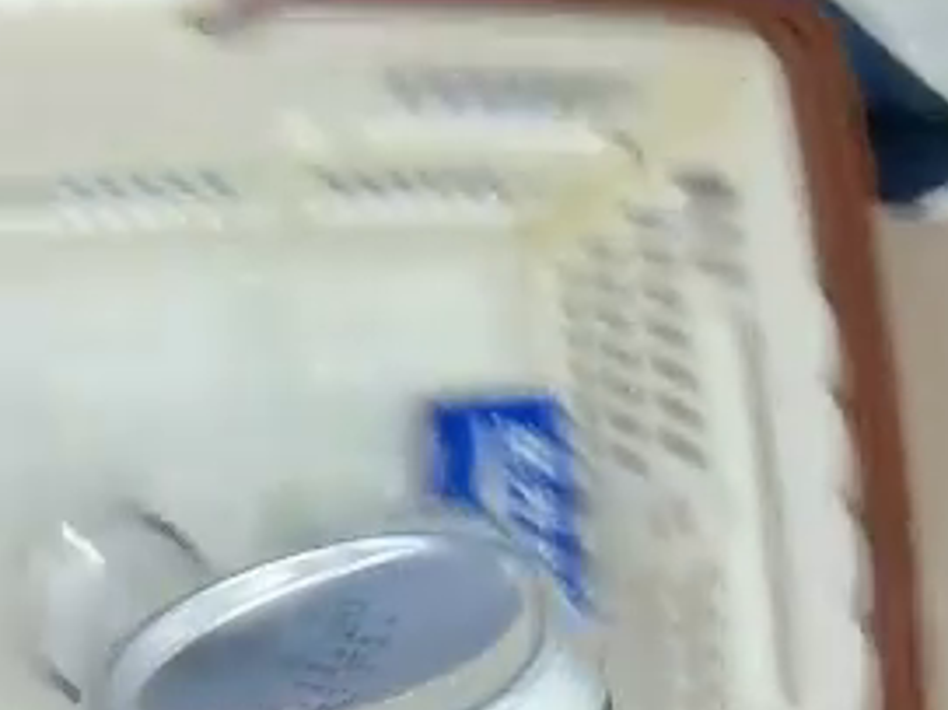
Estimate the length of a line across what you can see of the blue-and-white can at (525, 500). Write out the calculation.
Actual size ≈ 4.8 cm
Endpoints: (446, 505), (582, 497)
Size in pixels = √((582 − 446)² + (505 − 497)²) = 136 px
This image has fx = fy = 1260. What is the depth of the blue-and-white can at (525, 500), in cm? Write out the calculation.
Depth = focal length × actual size / size in pixels = 1260 × 4.8 / 136 = 44.5 cm
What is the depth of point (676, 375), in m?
0.38
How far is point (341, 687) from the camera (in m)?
0.11
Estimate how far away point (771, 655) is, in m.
0.34
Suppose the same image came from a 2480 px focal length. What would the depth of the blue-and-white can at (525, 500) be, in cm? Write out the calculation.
Depth = focal length × actual size / size in pixels = 2480 × 4.8 / 136 = 87.5 cm
